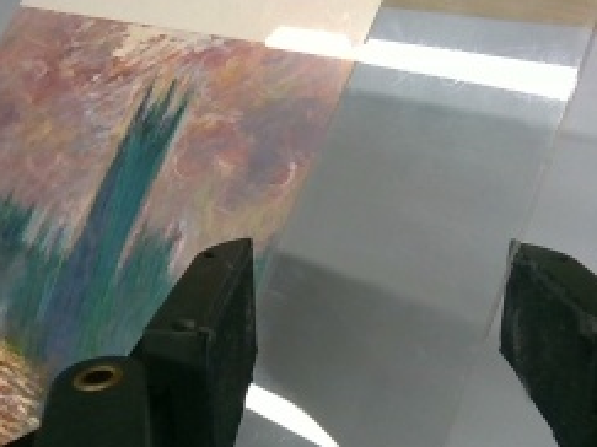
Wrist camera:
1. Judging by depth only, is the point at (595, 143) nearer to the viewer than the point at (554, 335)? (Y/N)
N.
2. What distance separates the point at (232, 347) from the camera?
Roughly 0.085 m.
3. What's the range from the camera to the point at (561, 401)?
Roughly 0.078 m.
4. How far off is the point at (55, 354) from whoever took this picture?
Roughly 0.182 m.
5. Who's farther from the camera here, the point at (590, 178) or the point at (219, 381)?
The point at (590, 178).
